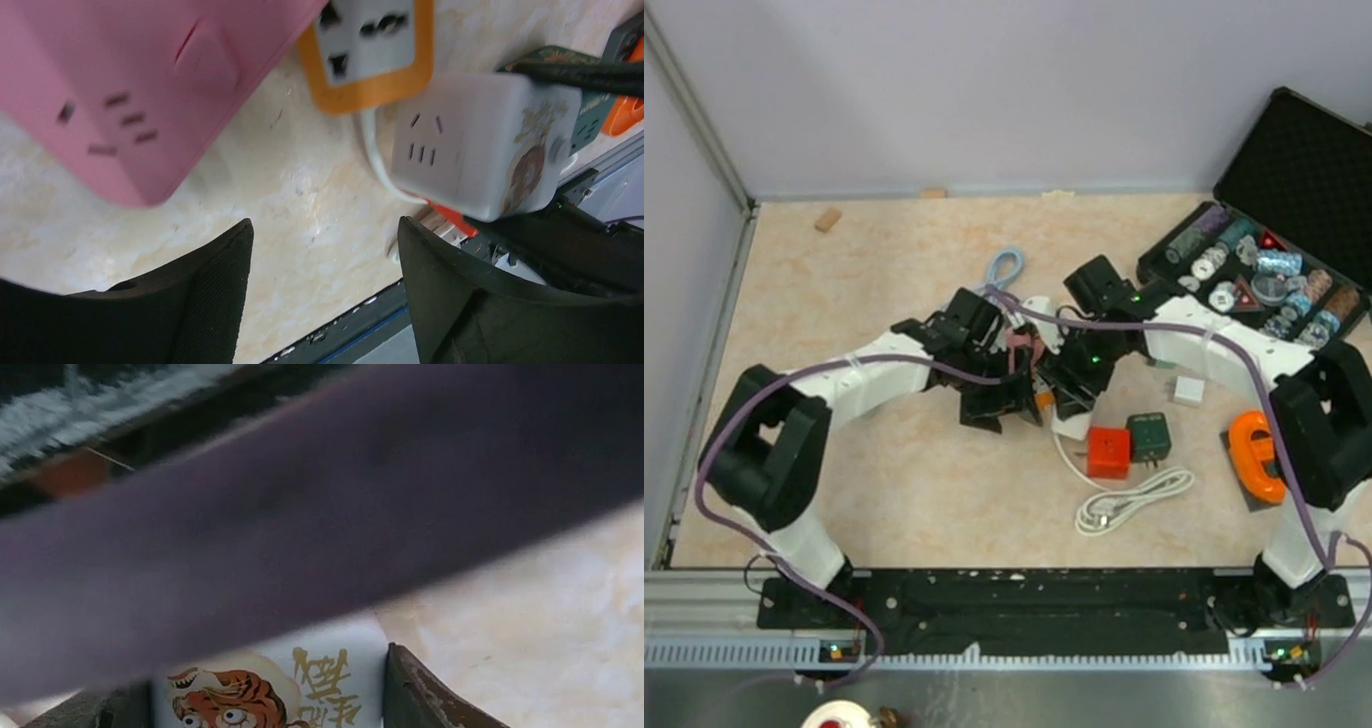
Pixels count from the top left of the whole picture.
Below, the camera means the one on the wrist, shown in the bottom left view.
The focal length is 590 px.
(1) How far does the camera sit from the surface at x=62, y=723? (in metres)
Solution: 0.090 metres, roughly.
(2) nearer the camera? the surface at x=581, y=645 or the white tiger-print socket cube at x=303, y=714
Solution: The closer one is the white tiger-print socket cube at x=303, y=714.
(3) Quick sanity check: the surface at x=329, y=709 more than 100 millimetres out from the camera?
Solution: Yes.
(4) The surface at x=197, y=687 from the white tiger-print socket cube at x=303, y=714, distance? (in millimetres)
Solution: Approximately 26 millimetres.
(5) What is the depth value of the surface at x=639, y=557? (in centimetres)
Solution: Roughly 19.8 centimetres from the viewpoint.
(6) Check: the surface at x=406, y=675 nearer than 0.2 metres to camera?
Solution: Yes.
